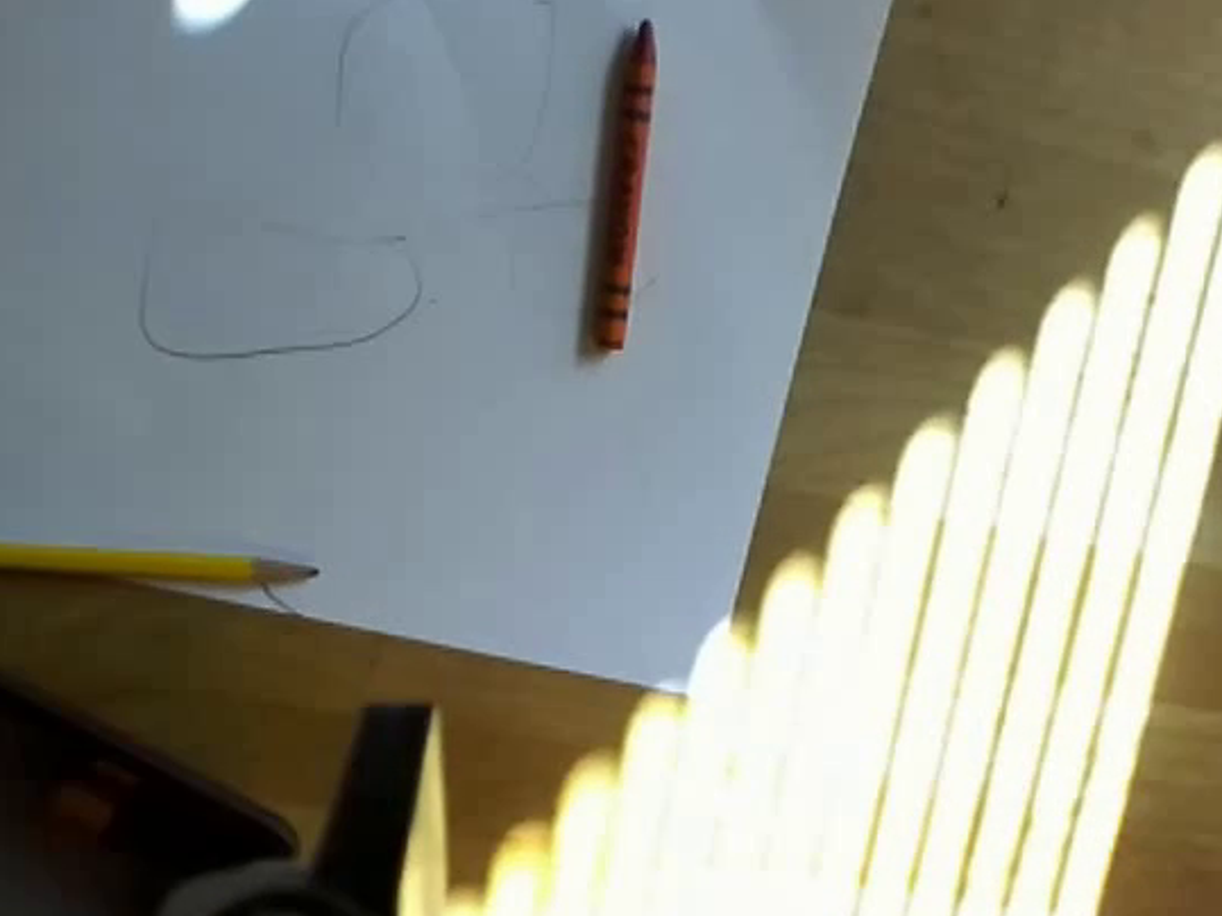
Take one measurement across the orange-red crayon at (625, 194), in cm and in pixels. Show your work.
Actual size ≈ 8.7 cm
Endpoints: (608, 350), (645, 22)
Size in pixels = √((645 − 608)² + (350 − 22)²) = 330 px
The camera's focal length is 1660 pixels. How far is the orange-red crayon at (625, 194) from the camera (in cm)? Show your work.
Depth = focal length × actual size / size in pixels = 1660 × 8.7 / 330 = 43.8 cm
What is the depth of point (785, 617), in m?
0.481
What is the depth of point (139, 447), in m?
0.444
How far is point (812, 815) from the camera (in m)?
0.491
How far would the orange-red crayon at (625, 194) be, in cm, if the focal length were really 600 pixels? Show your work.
Depth = focal length × actual size / size in pixels = 600 × 8.7 / 330 = 15.8 cm
